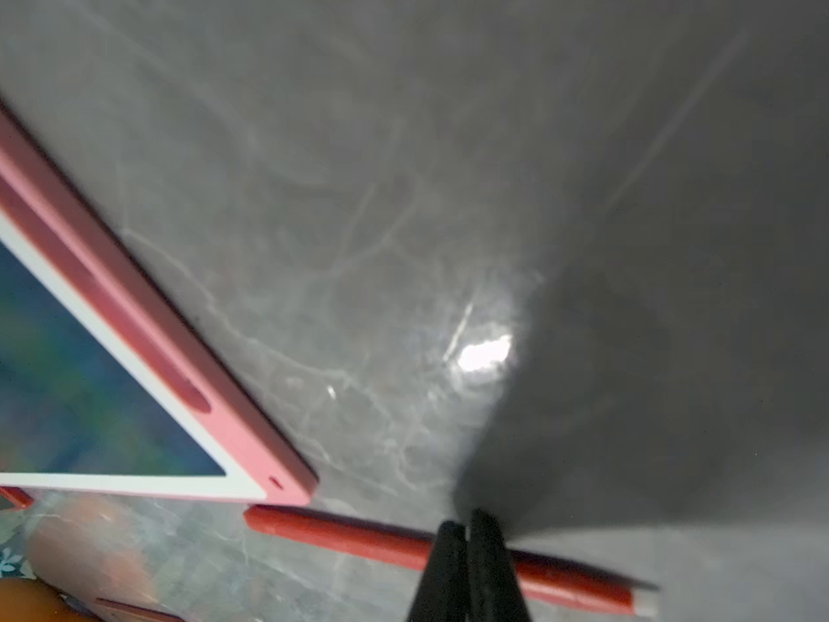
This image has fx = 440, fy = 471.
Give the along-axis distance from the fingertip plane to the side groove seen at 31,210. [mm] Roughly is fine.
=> about 17 millimetres
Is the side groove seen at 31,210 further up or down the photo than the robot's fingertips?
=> up
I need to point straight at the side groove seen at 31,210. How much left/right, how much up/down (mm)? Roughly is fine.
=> left 78 millimetres, then up 65 millimetres
